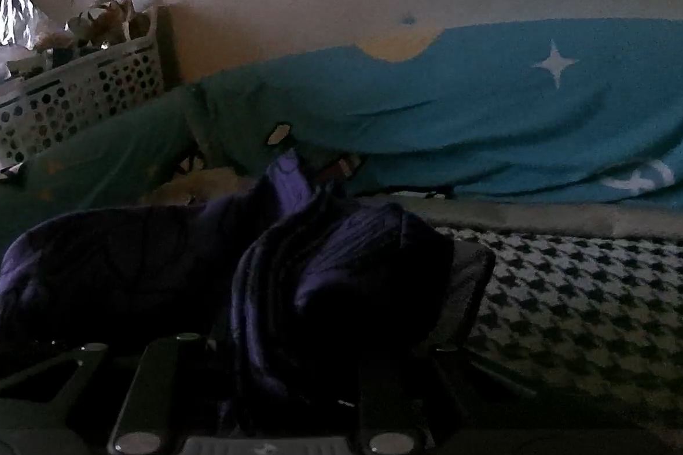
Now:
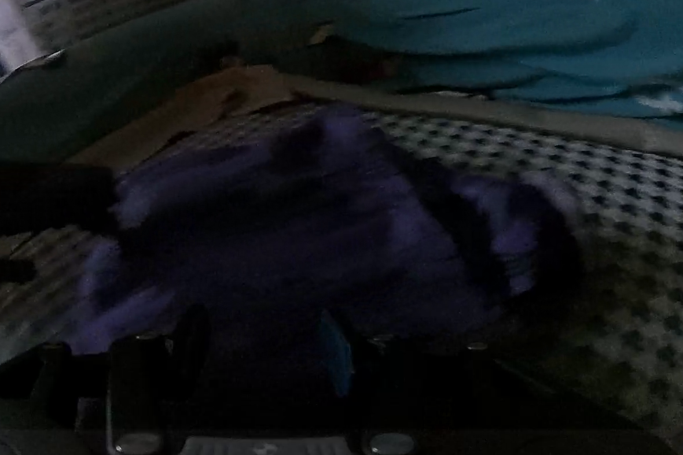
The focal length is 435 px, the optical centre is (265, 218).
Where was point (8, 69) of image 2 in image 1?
out of view
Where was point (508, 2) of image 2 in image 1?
[465, 91]
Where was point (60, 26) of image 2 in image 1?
[22, 133]
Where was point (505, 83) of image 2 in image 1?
[464, 179]
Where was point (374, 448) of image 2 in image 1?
on the gripper
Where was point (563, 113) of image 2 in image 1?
[526, 206]
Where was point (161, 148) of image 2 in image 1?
hidden
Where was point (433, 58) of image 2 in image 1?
[390, 157]
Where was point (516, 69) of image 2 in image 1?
[476, 163]
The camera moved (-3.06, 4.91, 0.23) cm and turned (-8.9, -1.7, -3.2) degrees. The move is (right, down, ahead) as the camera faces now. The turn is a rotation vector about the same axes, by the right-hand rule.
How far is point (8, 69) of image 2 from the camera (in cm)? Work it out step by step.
In image 1: out of view, so can't triangulate
Depth by eye ≈ 63.9 cm
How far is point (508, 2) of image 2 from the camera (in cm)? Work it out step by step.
In image 1: (465, 91)
Lens distortion: too large to triangulate
Depth by eye ≈ 34.0 cm
